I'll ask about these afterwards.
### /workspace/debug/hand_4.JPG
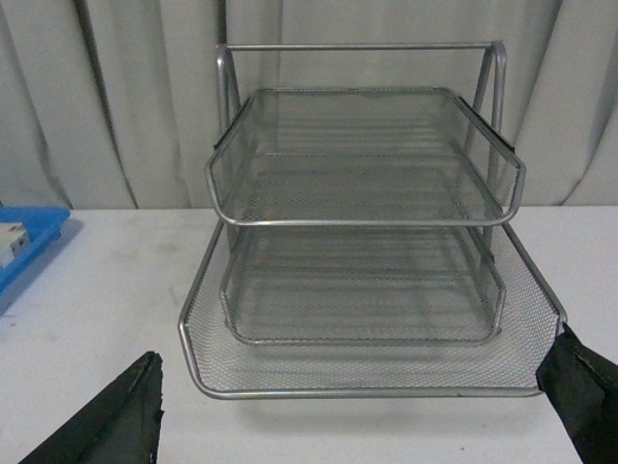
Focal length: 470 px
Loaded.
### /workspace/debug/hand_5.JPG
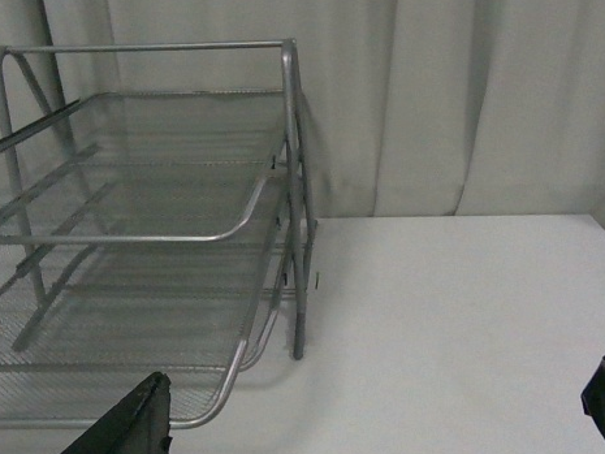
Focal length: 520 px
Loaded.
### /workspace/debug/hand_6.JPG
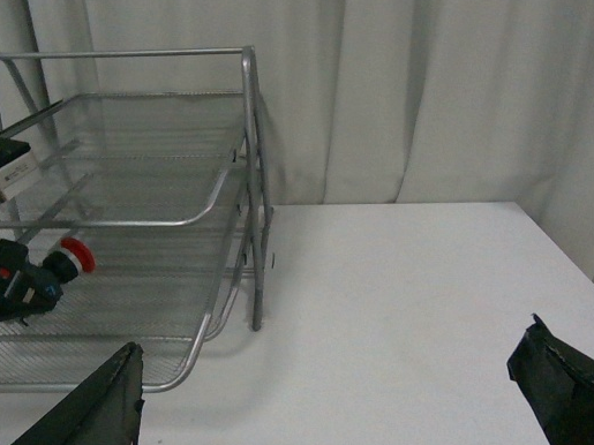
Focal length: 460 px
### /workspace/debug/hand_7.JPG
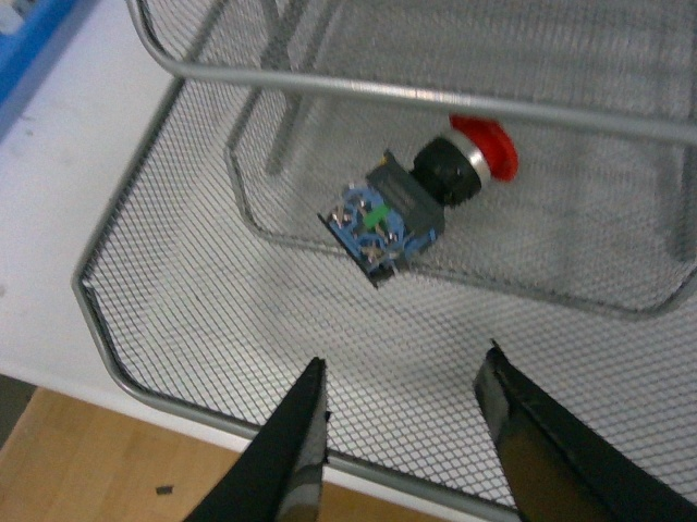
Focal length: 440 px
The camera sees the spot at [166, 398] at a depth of 16 cm.
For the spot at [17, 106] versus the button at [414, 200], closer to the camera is the button at [414, 200].
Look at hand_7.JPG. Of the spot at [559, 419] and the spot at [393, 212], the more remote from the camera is the spot at [393, 212].
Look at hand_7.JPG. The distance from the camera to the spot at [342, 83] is 16 cm.
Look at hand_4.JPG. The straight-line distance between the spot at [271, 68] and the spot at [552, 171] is 41 cm.
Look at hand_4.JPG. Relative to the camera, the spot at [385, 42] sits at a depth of 59 cm.
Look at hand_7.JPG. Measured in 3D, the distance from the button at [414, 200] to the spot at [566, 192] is 13 cm.
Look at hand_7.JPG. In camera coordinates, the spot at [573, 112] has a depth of 13 cm.
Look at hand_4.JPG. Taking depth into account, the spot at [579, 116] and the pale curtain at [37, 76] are 70 cm apart.
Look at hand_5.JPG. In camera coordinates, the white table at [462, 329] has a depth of 51 cm.
